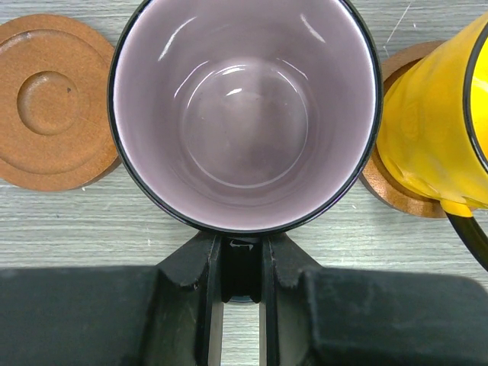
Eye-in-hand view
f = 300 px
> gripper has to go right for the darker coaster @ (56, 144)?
no
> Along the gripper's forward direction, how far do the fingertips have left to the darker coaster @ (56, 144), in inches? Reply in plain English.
2 inches or so.
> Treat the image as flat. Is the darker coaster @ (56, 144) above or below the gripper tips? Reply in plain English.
In the image, the darker coaster @ (56, 144) is above the gripper tips.
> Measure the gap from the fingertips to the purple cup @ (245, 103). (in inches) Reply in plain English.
It's 2 inches.
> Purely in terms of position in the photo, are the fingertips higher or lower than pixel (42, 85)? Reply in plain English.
In the photo, the fingertips appear lower than pixel (42, 85).
